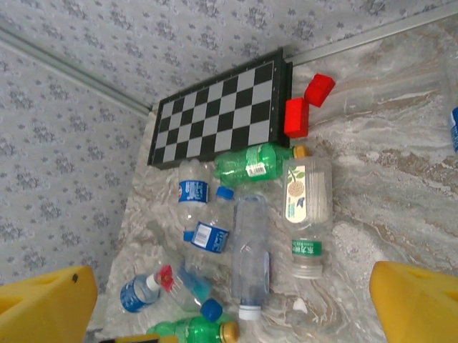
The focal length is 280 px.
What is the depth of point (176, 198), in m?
0.633
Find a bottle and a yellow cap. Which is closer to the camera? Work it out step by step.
Bottle: at (308, 180), depth ~ 37.2 cm
Yellow cap: at (230, 332), depth ~ 41.8 cm
Depths: 37.2 < 41.8
Closer to the camera: bottle
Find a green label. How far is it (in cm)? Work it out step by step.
Position in the image: (305, 248)
Edge pixels: (292, 248), (321, 248)
Size in pixels = 321 - 292 = 29 px
Physical size ~ 3.8 cm
Distance from the camera = focal length * physical size / size in pixels = 280 * 3.8 / 29 = 36.7 cm
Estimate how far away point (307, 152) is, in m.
0.434
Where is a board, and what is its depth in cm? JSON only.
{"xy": [232, 111], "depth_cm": 53.8}
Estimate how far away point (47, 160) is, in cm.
66.9
